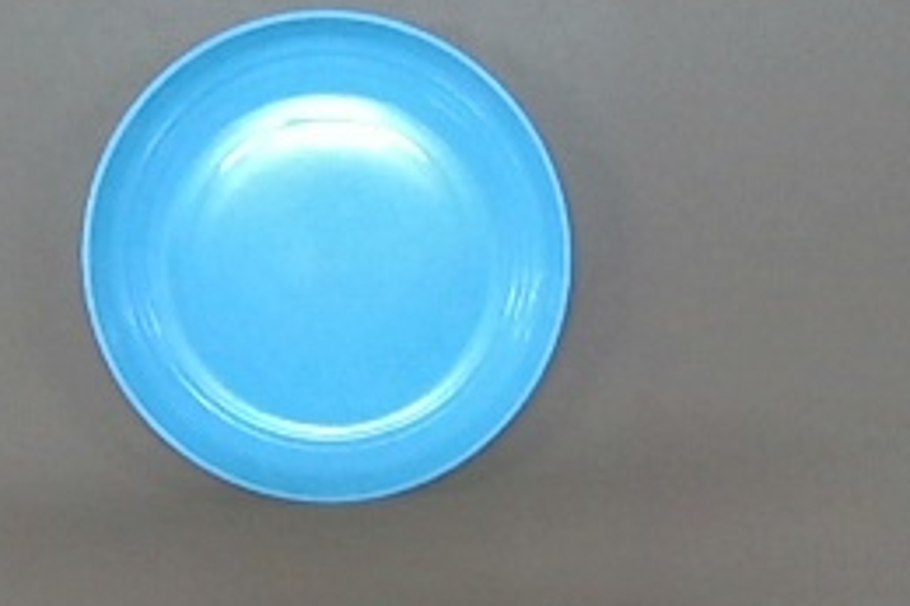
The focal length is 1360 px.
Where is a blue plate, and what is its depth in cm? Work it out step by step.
Position in the image: (323, 208)
Opposite edges: (327, 12), (327, 499)
Size in pixels = 499 - 12 = 487 px
Physical size ≈ 19.7 cm
Depth = focal length × physical size / size in pixels = 1360 × 19.7 / 487 = 55.0 cm
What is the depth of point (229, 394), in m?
0.576
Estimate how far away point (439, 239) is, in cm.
56.5
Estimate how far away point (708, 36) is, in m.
0.556
